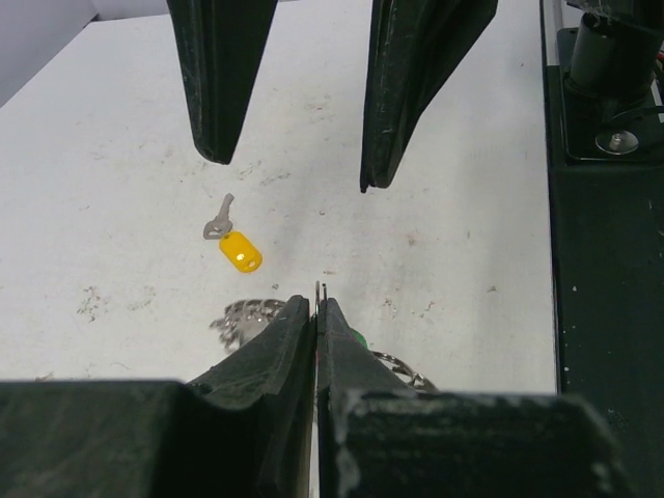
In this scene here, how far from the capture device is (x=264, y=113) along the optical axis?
0.489 m

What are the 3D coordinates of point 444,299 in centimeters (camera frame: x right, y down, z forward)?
(7.7, 3.5, 30.8)

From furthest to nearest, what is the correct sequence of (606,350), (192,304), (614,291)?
(192,304) → (614,291) → (606,350)

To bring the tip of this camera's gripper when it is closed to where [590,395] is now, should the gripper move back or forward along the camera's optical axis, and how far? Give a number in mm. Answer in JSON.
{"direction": "forward", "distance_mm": 102}

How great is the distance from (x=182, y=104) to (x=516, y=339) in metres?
0.453

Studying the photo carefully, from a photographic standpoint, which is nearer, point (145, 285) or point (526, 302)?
point (526, 302)

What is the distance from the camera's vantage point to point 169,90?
0.563 metres

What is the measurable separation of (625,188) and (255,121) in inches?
13.68

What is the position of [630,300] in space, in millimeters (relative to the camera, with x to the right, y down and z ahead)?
(188, 32, 280)

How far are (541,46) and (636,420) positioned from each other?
38.4 cm

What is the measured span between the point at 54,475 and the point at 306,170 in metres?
0.397

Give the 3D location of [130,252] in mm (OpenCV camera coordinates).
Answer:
(-179, 3, 397)

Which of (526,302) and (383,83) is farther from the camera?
(526,302)

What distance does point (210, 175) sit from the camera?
1.446ft

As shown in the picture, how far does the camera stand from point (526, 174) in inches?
14.29

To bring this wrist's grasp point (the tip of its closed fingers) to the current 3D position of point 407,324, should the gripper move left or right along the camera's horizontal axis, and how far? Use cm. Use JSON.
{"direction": "right", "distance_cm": 5.6}

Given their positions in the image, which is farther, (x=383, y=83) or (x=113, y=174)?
(x=113, y=174)

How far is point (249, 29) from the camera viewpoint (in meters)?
0.142

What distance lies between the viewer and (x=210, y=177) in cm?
43.9

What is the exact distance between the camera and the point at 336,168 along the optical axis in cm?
41.0

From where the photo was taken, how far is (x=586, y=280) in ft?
0.965

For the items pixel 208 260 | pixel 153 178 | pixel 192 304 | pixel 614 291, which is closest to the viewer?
pixel 614 291

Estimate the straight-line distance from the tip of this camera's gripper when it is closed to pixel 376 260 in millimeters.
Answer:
194

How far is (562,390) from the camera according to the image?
0.256 metres

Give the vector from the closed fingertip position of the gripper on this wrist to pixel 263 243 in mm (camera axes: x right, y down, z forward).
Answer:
(-52, -23, 223)

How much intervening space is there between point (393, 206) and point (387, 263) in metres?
0.056

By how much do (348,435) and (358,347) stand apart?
0.069 meters
